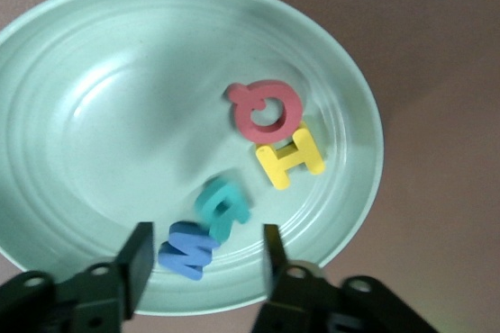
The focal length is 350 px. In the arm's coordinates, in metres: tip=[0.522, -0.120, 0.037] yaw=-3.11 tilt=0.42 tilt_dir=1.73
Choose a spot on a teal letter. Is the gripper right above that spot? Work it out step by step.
Teal letter: at (223, 208)
Where the gripper would land: (207, 212)
Error right in the picture ≈ 0.009 m
Error up in the picture ≈ -0.002 m
Picture right, in the arm's axes = (cos(yaw), sin(yaw)) = (cos(-3.11), sin(-3.11)) = (-1.000, -0.032)
Picture up, in the arm's axes = (-sin(yaw), cos(yaw)) = (0.032, -1.000)
Move = error right × picture right + error up × picture up = 0.009 × (-1.000, -0.032) + (-0.002) × (0.032, -1.000) = (-0.009, 0.002) m
Target = tip + move = (0.522, -0.120) + (-0.009, 0.002) = (0.513, -0.118) m
Distance to move = √((-0.009)² + 0.002²) = 0.009 m
Lined up (within 0.02 m)? 0.009 < 0.02, so yes
